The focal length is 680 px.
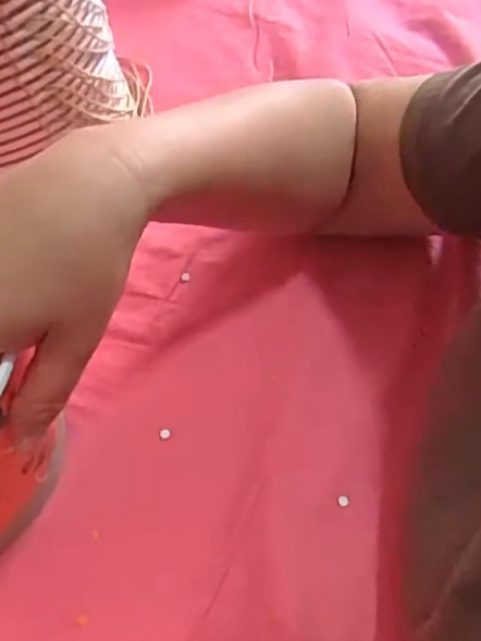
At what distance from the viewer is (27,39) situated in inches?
13.57

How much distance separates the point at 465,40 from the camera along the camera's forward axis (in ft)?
1.74

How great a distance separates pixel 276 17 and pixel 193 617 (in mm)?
450

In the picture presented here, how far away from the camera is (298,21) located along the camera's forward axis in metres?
0.55

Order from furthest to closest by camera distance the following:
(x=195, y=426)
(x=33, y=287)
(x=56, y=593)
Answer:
(x=195, y=426) → (x=56, y=593) → (x=33, y=287)

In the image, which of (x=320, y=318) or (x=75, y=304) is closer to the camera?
(x=75, y=304)

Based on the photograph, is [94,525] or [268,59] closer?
[94,525]

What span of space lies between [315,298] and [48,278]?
0.657ft

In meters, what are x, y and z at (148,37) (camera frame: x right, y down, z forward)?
(-0.077, -0.237, 0.556)

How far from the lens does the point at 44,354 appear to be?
0.835 feet

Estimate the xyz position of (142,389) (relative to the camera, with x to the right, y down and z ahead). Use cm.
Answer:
(-5.7, 4.0, 39.1)

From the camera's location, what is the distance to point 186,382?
0.39 m

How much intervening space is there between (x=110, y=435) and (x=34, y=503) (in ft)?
0.17

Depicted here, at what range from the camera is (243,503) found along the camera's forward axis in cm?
35.6

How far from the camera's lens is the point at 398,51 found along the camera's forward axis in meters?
0.52

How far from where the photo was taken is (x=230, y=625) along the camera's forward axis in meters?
0.33

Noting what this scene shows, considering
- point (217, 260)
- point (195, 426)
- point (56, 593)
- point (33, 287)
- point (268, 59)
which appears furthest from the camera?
point (268, 59)

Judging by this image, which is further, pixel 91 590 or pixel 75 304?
pixel 91 590

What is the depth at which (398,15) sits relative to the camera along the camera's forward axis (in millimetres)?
545

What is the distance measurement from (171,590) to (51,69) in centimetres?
28.4

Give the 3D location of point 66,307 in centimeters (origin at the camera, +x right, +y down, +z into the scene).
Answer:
(-6.5, -0.5, 25.1)

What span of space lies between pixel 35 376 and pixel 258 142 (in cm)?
16.7

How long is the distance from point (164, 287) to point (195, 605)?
186 millimetres
